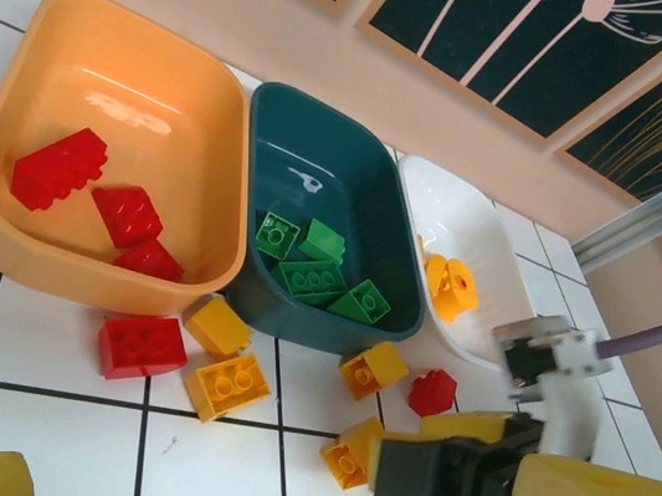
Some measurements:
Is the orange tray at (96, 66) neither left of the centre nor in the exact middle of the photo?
No.
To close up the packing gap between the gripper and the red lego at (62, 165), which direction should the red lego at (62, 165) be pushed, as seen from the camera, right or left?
Right.
